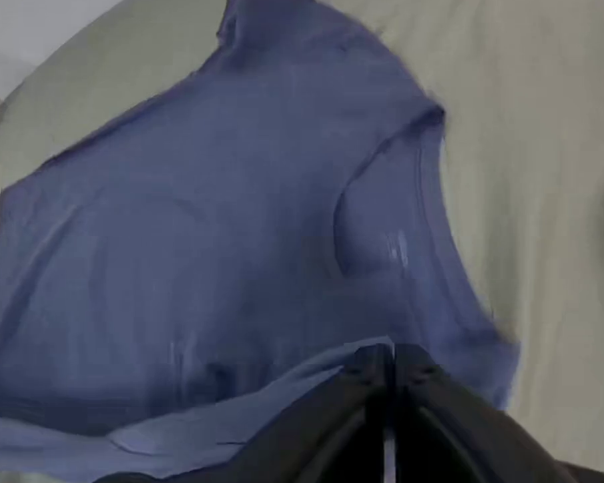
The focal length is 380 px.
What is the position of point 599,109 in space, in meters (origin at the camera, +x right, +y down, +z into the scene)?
(0.219, -0.095, 0.208)

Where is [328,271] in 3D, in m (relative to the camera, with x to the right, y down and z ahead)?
(0.016, 0.020, 0.245)

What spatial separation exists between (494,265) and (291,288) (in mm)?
129

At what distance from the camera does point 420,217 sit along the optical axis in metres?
0.234

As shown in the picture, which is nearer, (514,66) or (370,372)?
(370,372)

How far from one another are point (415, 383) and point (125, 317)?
11.23 inches

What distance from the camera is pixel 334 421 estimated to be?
7.5 cm

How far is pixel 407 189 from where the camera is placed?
247 millimetres

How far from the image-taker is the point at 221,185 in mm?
320

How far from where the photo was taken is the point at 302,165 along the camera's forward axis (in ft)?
0.959

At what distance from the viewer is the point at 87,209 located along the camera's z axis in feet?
1.319

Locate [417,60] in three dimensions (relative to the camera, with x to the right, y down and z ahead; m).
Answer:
(0.098, -0.160, 0.296)

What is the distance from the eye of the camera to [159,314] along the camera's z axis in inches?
11.36

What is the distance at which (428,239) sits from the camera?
226mm

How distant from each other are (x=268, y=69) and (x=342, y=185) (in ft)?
0.609

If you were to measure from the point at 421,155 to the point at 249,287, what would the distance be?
15.3 centimetres

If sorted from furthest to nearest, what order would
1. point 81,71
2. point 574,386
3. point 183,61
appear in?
point 81,71, point 183,61, point 574,386

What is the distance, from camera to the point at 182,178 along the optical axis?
1.137ft

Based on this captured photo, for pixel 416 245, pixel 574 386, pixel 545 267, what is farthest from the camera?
pixel 416 245

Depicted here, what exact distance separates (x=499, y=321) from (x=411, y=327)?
0.165ft

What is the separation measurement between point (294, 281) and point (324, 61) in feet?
0.729

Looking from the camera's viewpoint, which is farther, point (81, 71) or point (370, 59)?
point (81, 71)

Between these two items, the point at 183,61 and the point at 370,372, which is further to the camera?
the point at 183,61
